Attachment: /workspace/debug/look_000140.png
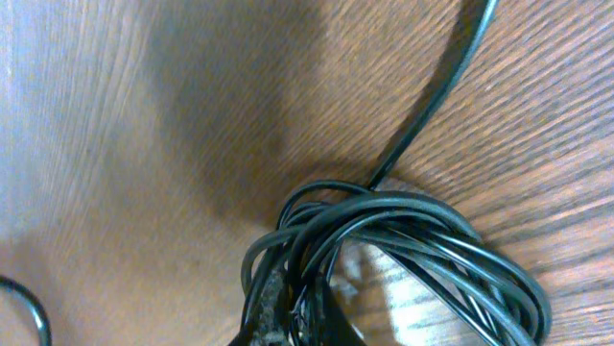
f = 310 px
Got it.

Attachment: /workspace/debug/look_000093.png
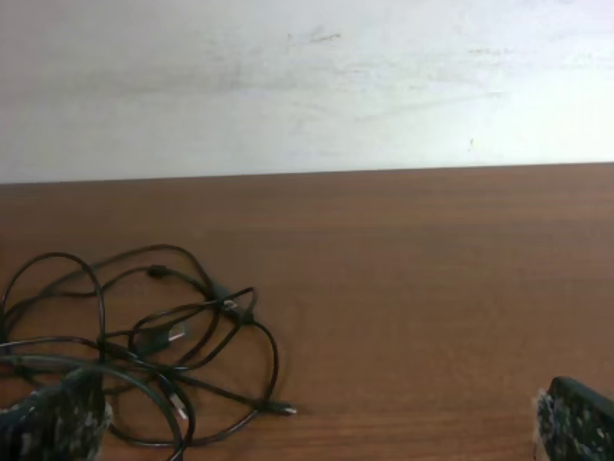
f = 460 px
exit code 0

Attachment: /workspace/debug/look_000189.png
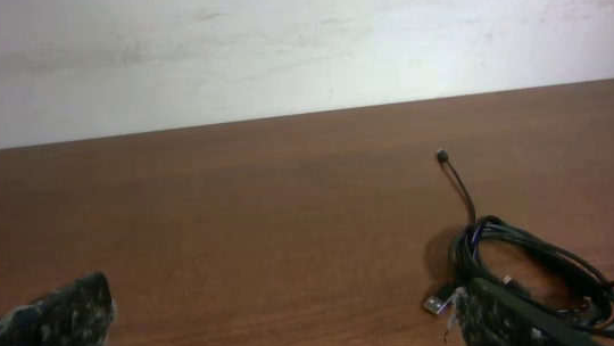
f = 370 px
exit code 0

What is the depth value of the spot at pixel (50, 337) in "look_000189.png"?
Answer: 7.0 centimetres
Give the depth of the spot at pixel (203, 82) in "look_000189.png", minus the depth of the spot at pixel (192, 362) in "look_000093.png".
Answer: 24.4 centimetres
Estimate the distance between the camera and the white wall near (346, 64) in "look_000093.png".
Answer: 55.5 centimetres
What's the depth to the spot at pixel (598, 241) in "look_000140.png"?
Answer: 7.9 centimetres
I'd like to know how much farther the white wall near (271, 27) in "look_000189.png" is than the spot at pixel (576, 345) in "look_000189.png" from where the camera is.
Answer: 49.0 centimetres
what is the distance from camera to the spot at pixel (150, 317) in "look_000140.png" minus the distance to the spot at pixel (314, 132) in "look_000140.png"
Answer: 14.3 centimetres
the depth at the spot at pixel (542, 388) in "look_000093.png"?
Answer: 28.7 centimetres
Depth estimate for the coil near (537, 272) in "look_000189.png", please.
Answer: 31.3 centimetres
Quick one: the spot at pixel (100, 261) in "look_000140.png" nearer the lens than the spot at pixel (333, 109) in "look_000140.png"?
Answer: Nope
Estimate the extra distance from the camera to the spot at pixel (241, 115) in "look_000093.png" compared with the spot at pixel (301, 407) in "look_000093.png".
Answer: 30.4 centimetres
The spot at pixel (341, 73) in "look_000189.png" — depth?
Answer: 60.6 centimetres
